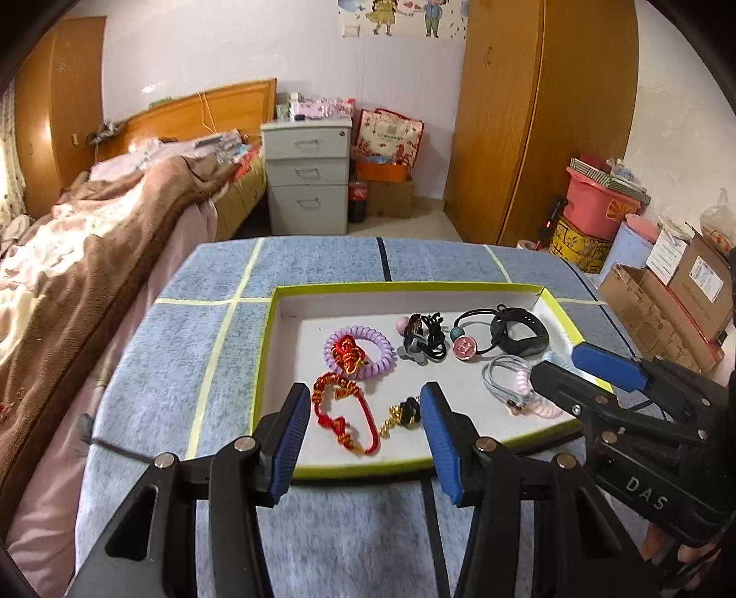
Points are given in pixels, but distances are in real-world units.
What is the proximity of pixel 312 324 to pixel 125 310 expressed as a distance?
0.41 metres

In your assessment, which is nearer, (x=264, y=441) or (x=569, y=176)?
(x=264, y=441)

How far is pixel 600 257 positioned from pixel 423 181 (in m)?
1.16

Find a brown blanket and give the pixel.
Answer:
(92,257)

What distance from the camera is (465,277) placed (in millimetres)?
308

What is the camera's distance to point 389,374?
210 millimetres

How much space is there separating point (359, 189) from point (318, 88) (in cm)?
68.4

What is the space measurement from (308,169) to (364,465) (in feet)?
4.09

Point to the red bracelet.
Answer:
(342, 414)

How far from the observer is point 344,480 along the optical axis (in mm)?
151

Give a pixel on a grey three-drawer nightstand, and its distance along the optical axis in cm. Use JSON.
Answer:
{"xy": [307, 177], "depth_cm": 114.2}

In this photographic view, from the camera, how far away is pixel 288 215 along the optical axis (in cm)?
126.8

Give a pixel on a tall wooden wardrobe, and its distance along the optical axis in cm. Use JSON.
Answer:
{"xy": [543, 120], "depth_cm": 65.0}

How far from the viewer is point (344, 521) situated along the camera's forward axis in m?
0.13

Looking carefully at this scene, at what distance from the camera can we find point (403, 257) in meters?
0.33

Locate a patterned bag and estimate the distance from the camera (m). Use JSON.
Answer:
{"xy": [391, 136], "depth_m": 1.277}

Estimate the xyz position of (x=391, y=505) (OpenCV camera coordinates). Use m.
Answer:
(0.016, 0.112, 0.141)

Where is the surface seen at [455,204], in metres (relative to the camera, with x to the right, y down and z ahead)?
(0.521, -0.642, 1.471)

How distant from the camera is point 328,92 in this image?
120.3 centimetres

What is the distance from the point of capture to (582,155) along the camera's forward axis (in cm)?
68.8

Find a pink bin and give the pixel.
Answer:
(598,202)

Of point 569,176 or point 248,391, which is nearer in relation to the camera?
point 248,391

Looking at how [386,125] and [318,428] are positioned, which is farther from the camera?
[386,125]
